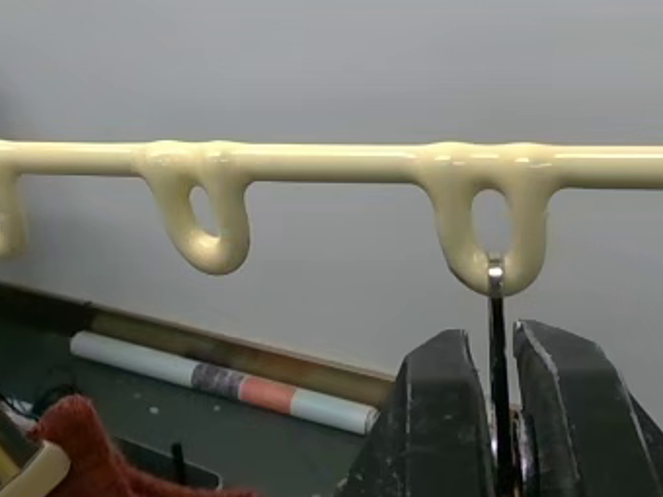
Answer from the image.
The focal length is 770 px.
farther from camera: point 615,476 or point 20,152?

point 20,152

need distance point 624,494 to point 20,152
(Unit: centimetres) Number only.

11.6

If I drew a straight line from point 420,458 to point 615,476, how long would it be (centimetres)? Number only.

1.8

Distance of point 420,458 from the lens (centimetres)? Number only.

7.0

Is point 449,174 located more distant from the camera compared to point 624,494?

yep

